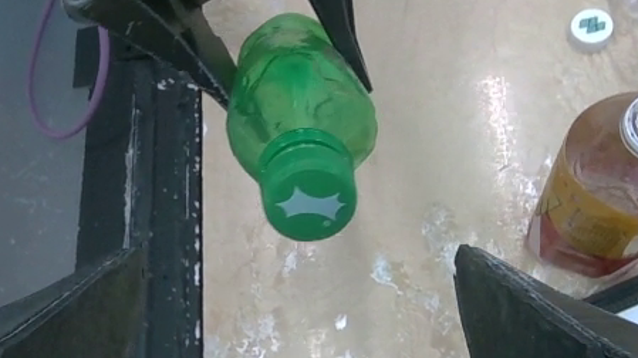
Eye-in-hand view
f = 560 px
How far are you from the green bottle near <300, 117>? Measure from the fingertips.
6.2 centimeters.
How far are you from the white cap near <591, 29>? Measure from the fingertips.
36.3 centimeters.
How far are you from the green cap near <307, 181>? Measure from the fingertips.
2.7 centimeters.
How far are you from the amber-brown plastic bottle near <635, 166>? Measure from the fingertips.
16.6 centimeters.
